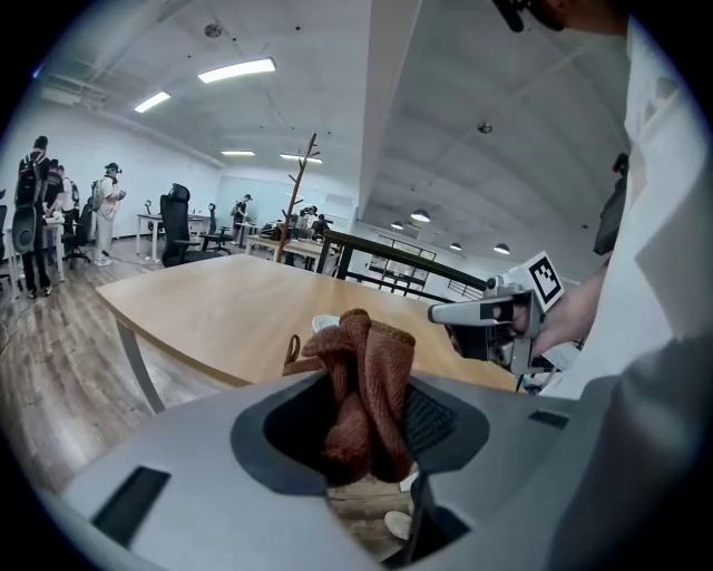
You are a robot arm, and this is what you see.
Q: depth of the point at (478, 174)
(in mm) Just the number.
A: 2988
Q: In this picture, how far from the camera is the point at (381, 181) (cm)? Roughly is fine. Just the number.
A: 459
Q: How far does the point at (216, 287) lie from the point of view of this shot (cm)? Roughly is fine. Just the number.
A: 43
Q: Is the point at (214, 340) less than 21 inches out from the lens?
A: yes
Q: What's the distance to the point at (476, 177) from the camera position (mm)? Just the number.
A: 3112
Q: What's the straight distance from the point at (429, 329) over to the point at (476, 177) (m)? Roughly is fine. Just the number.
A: 4.50
